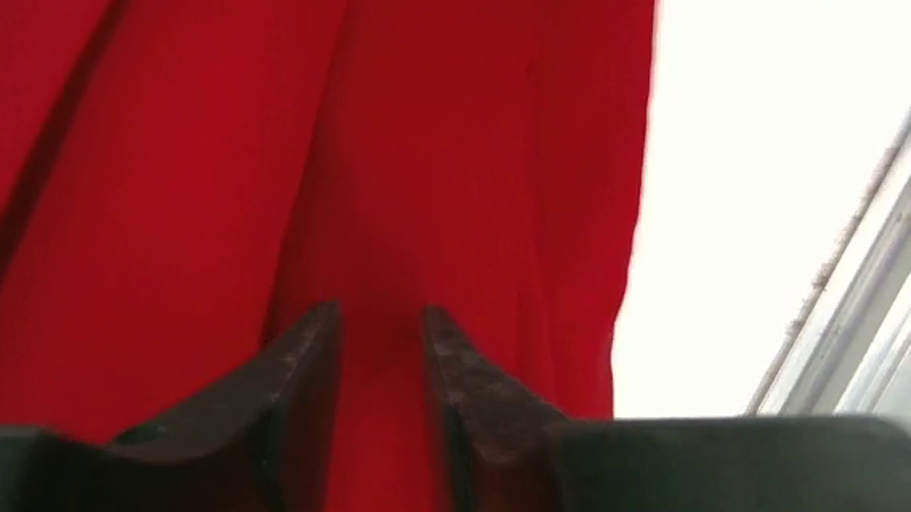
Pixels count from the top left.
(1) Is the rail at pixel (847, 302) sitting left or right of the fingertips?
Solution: right
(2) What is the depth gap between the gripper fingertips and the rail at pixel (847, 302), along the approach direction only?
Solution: about 0.056 metres
